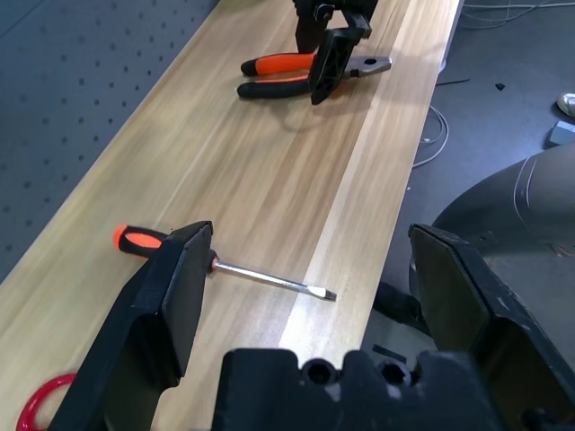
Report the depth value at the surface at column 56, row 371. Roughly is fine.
25 cm
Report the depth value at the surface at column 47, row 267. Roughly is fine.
30 cm
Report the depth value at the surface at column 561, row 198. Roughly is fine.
30 cm
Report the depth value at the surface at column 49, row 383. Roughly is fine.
25 cm
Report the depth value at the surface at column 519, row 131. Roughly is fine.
101 cm
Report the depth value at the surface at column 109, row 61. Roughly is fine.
33 cm
